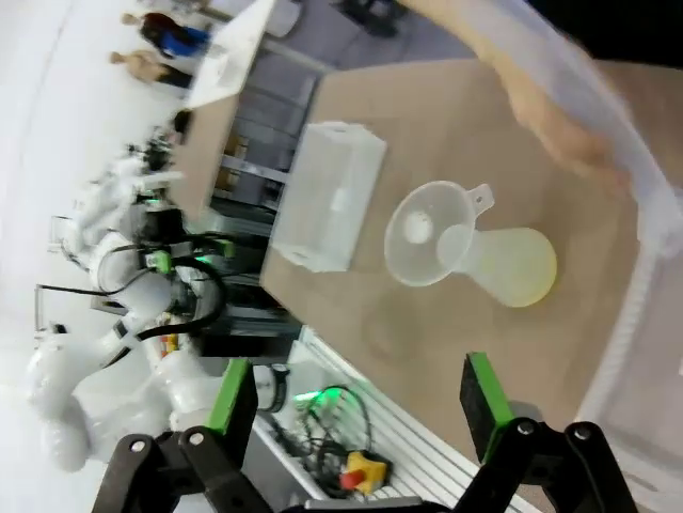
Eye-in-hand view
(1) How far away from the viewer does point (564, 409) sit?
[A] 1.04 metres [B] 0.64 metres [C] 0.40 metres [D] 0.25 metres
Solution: [C]
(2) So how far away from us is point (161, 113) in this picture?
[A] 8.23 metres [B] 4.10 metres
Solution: [B]
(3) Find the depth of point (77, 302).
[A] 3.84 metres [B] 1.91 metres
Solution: [A]
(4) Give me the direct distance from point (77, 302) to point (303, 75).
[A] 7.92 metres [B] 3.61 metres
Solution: [B]
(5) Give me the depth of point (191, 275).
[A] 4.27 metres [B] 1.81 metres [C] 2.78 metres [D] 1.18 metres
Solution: [B]
